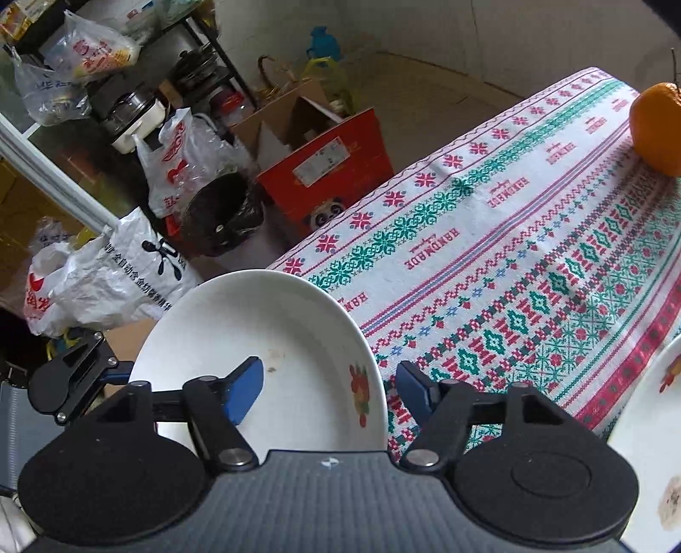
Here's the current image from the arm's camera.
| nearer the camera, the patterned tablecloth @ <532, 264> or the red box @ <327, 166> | patterned tablecloth |
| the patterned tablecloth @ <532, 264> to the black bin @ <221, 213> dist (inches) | 35.1 |
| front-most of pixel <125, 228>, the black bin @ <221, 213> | pixel <125, 228> |
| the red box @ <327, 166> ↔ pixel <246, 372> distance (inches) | 25.7 |
